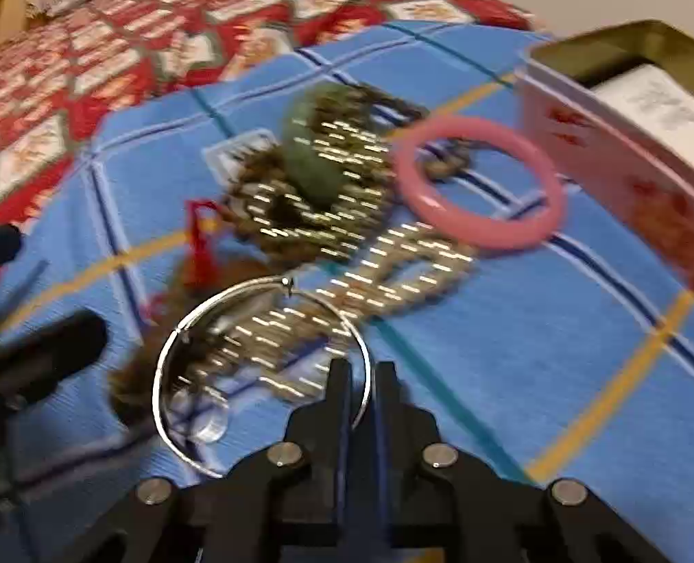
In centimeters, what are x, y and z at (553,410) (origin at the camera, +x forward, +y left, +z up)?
(11.5, -6.4, -4.1)

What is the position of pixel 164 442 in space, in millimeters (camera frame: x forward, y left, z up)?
(123, 61, -53)

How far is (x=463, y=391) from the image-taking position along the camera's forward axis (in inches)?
4.89

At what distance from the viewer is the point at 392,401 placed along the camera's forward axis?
101mm

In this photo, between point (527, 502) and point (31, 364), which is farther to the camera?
point (31, 364)

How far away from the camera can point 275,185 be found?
15.6 centimetres

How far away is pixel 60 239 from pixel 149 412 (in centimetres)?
11.2

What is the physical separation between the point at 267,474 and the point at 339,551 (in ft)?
0.156

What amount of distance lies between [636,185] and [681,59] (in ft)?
0.531

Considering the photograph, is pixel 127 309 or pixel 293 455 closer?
pixel 293 455

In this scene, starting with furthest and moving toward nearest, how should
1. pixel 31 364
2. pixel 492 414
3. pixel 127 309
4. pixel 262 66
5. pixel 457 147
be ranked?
pixel 262 66 → pixel 457 147 → pixel 127 309 → pixel 492 414 → pixel 31 364

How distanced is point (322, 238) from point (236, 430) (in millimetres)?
78

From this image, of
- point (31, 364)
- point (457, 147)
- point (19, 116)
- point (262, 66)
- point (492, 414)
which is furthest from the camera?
point (19, 116)

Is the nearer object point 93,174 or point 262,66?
point 93,174

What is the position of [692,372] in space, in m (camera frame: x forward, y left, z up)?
(0.111, -0.124, -0.035)

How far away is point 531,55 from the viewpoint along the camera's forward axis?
0.553ft

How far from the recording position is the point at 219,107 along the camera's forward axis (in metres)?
0.226

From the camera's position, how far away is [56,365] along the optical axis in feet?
0.304

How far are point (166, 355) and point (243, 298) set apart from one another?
35mm

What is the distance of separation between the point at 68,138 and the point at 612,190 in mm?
377

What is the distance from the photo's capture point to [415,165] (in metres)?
0.166

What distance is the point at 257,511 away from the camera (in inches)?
2.51

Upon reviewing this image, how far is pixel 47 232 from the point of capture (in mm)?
181
